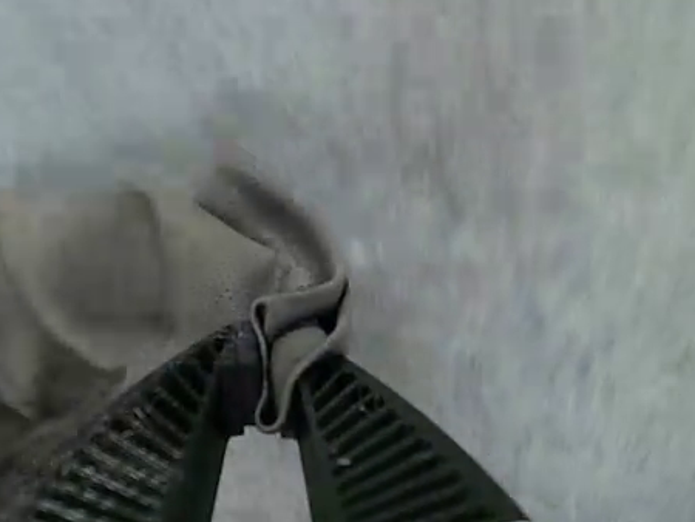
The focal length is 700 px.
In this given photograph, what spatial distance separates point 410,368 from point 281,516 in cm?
6.1

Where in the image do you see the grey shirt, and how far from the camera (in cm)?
[51, 286], 17.4 cm

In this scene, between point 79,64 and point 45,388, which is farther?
point 79,64

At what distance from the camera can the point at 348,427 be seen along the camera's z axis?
4.19 inches

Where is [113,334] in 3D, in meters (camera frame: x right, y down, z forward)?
(-0.061, 0.019, 0.179)

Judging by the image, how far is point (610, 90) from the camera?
24.2cm

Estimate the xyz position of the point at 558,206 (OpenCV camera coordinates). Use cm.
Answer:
(6.9, -1.8, 23.9)

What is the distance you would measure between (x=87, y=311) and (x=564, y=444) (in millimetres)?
160

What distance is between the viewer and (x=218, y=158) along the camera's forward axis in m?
0.21

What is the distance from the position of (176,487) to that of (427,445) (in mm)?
35

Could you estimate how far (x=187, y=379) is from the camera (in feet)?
0.38

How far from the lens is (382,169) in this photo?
8.80 inches

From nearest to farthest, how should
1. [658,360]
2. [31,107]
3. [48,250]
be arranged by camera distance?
[48,250] → [31,107] → [658,360]

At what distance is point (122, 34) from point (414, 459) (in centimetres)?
16.0

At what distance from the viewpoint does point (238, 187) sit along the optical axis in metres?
0.19

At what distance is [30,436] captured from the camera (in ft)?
0.59

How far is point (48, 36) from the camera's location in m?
0.20
